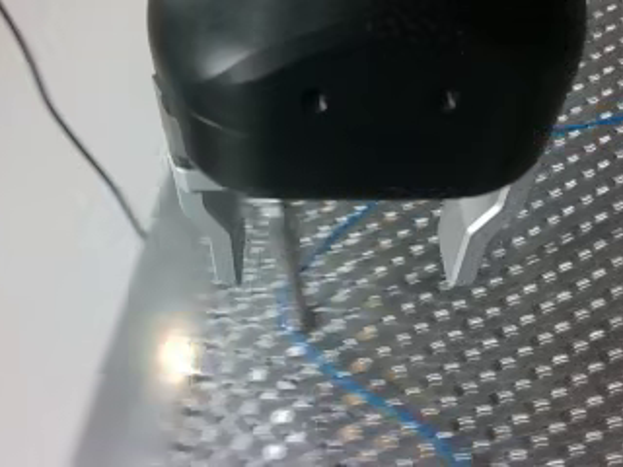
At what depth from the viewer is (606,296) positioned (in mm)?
364

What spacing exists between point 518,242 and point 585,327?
64 millimetres

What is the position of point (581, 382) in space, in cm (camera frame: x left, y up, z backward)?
(-15.5, -8.6, -34.3)

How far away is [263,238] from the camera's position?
385 mm

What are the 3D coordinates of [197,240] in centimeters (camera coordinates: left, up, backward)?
(7.5, -0.4, -38.5)

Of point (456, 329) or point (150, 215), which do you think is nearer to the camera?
point (456, 329)

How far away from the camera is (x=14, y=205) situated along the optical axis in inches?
15.73

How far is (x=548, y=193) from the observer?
395 millimetres

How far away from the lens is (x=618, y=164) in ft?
1.313

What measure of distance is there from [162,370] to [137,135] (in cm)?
17.0

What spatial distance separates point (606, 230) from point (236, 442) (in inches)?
10.40

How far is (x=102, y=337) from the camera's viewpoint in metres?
0.362

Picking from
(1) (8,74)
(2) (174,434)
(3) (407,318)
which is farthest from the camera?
(1) (8,74)

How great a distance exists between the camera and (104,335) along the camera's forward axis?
1.188 ft

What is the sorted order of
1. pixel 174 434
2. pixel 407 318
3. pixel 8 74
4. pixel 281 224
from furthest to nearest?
1. pixel 8 74
2. pixel 281 224
3. pixel 407 318
4. pixel 174 434

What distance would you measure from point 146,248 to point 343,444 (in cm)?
17.5

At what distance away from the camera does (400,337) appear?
1.170ft

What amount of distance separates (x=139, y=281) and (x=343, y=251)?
0.132m

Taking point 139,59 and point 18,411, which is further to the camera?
point 139,59

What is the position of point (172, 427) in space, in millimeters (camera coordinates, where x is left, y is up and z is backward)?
(81, -113, -340)

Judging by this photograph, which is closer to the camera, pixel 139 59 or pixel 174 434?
pixel 174 434

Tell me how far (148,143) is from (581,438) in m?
0.330

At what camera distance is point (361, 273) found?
0.373 m
